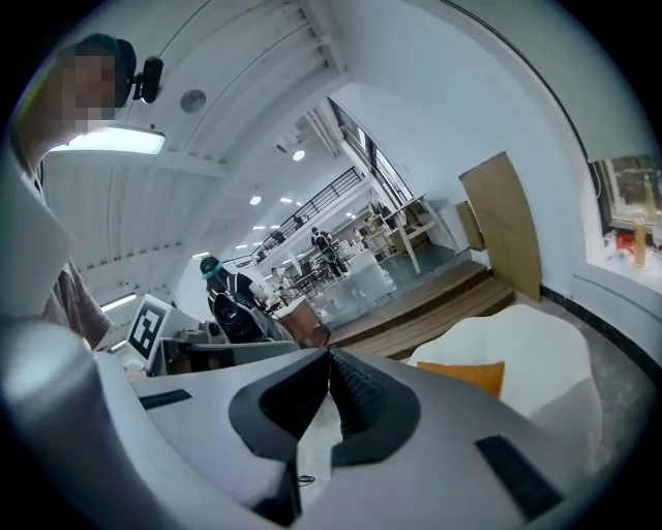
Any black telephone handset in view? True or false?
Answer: false
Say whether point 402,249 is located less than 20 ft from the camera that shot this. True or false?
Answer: true
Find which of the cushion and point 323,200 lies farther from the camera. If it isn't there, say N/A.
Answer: Point 323,200 is further.
